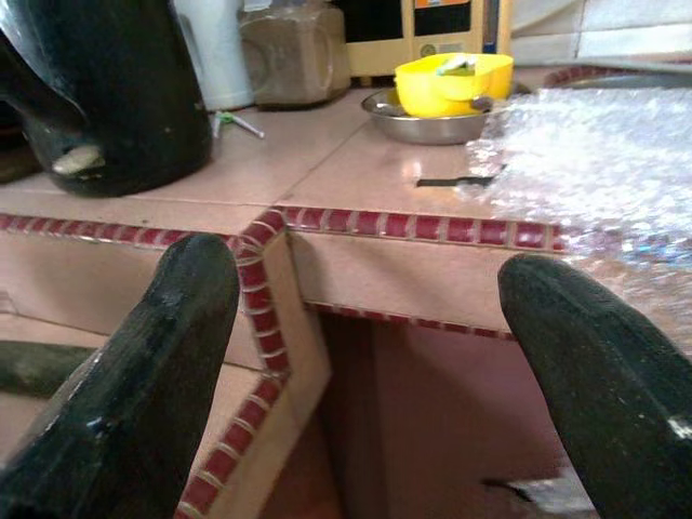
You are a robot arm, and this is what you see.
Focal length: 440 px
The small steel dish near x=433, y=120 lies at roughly 0.365 meters from the camera.
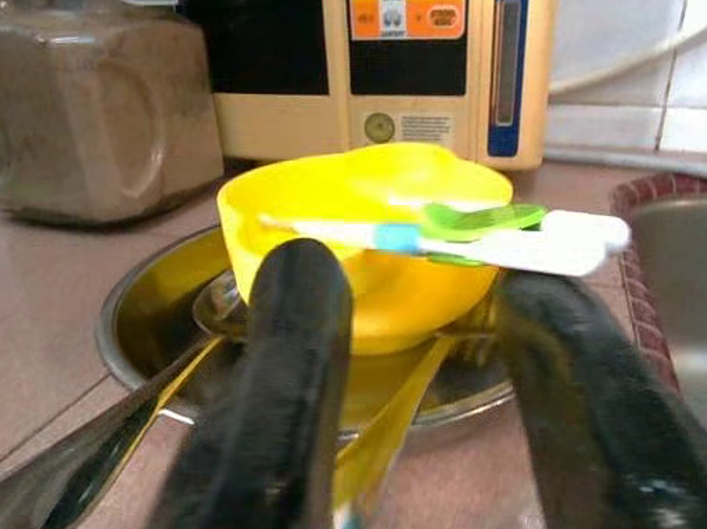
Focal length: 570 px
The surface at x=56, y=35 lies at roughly 0.283 meters from the camera.
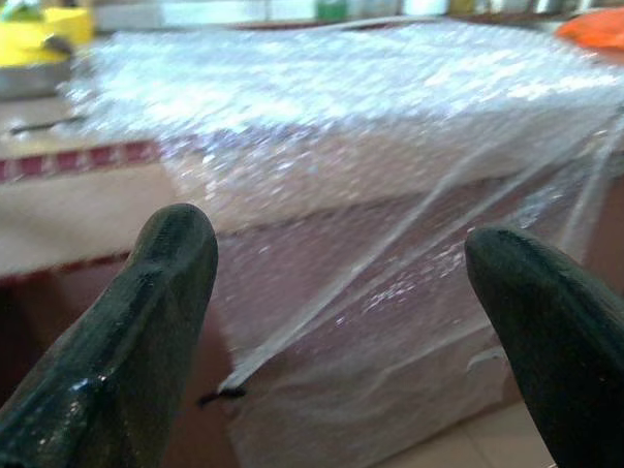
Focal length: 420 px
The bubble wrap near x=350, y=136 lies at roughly 0.305 meters from the camera.
